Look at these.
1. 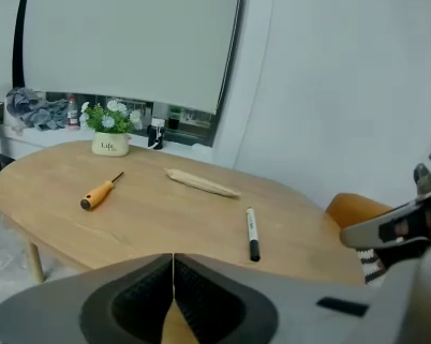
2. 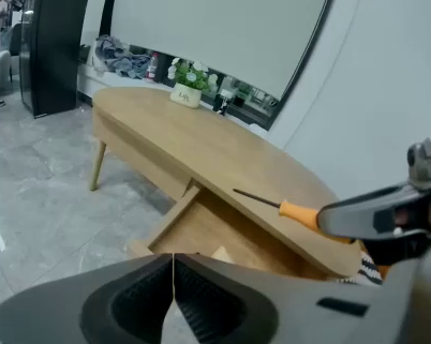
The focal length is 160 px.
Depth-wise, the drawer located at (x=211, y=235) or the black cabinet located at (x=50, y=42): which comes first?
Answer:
Going with the drawer.
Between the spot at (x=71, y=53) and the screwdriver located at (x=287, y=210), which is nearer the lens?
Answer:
Going with the screwdriver located at (x=287, y=210).
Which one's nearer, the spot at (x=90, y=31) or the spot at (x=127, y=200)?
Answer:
Should be the spot at (x=127, y=200).
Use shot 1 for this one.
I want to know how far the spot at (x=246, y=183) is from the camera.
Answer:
21.7 inches.
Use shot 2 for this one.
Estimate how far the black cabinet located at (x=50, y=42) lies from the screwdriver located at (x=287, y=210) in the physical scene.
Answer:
Around 60.7 inches, point to point.
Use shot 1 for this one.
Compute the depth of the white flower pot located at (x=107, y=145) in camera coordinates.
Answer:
The depth is 16.7 inches.
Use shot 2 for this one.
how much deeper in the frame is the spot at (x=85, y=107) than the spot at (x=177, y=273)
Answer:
By about 41.5 inches.
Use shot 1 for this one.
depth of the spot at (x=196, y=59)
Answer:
Close to 27.4 inches.
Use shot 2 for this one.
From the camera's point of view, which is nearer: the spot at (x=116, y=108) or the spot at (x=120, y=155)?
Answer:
The spot at (x=116, y=108) sits closer.
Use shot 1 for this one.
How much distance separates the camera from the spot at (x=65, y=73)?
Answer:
I'd say 27.0 inches.
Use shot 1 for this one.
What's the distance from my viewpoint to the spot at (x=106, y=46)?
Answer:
Somewhere near 25.3 inches.
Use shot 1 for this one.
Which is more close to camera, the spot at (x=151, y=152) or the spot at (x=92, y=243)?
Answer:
the spot at (x=92, y=243)
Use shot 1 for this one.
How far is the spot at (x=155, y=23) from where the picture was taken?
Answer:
It's roughly 24.1 inches from the lens.
